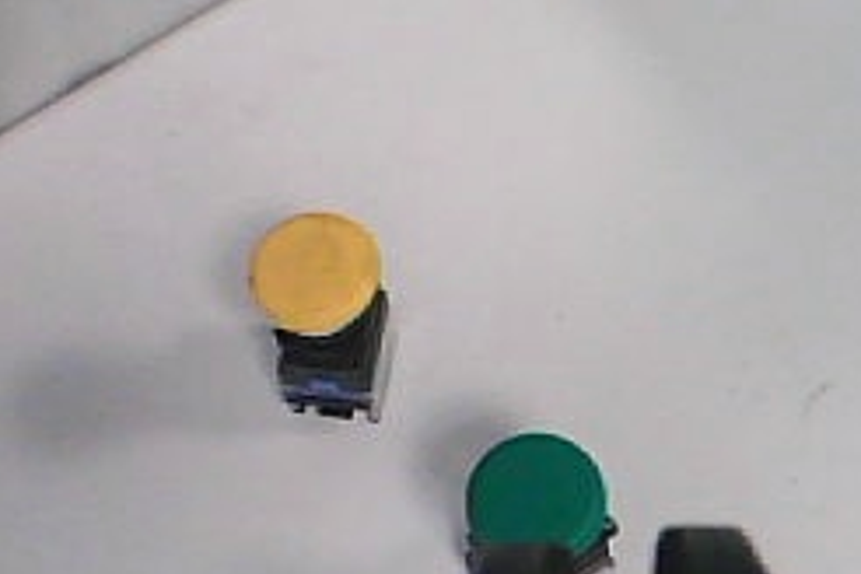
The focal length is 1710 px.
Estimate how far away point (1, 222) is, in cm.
58.6
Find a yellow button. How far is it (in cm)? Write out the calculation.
Pixel: (320, 257)
Edges: (250, 274), (379, 274)
Size in the image = 379 - 250 = 129 px
Actual size ≈ 3.7 cm
Distance = focal length * actual size / size in the image = 1710 * 3.7 / 129 = 49.0 cm
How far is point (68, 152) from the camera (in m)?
0.60
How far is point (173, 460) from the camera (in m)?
0.55
